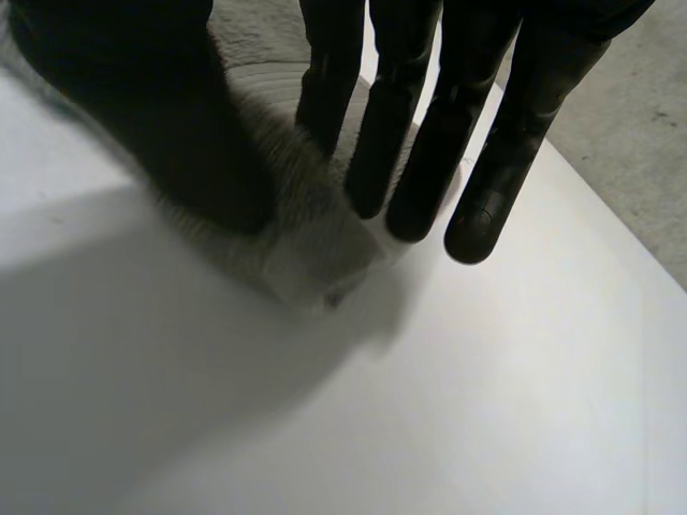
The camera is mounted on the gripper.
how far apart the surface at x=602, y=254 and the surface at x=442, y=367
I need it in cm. around 30.6 centimeters
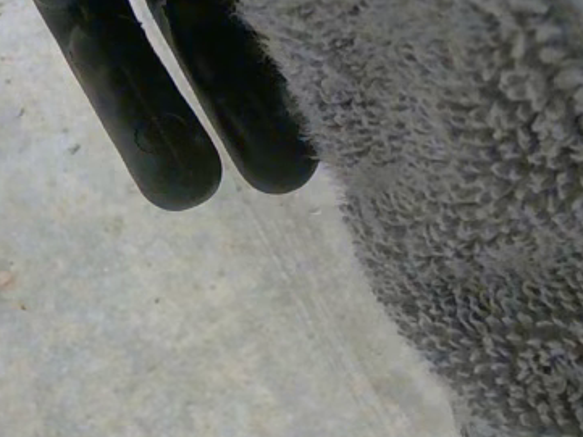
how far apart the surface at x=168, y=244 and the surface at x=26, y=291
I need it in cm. around 13.8 centimeters
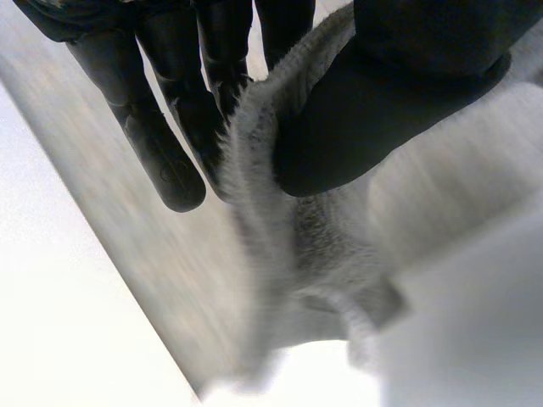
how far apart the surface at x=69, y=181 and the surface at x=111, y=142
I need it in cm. around 10.9 centimeters
